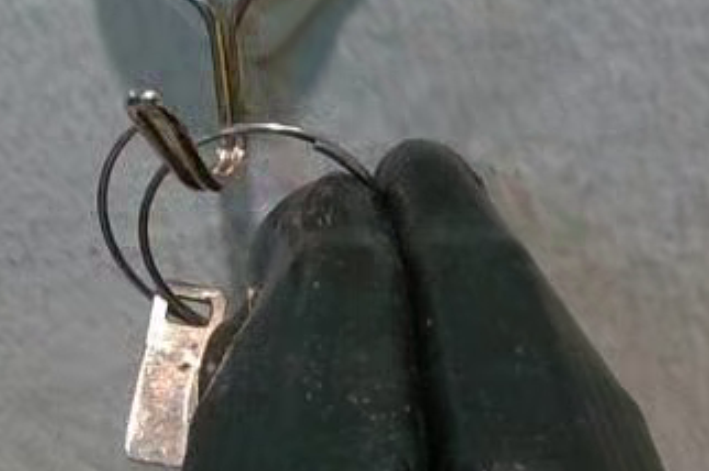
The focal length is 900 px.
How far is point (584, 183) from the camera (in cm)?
10.6
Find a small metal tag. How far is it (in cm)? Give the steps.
Location: (166, 395)
Opposite edges: (157, 462), (193, 287)
Apparent size = sqrt((193 - 157)**2 + (462 - 287)**2) = 179 px
Physical size ~ 2.5 cm
Depth = focal length * physical size / apparent size = 900 * 2.5 / 179 = 12.6 cm
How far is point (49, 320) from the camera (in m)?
0.150
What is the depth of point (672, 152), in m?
0.101
